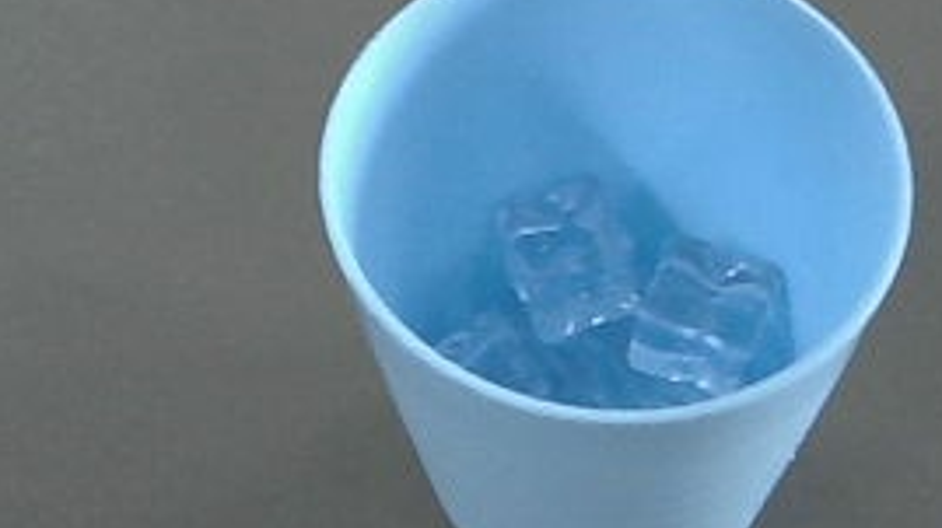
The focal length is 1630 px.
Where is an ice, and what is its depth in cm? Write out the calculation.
Pixel: (709, 316)
Opposite edges: (643, 298), (791, 342)
Apparent size = sqrt((791 - 643)^2 + (342 - 298)^2) = 154 px
Real size ≈ 2.4 cm
Distance from the camera = focal length * real size / apparent size = 1630 * 2.4 / 154 = 25.4 cm
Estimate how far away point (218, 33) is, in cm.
34.0
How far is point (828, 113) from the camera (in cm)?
23.0
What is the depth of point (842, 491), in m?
0.28
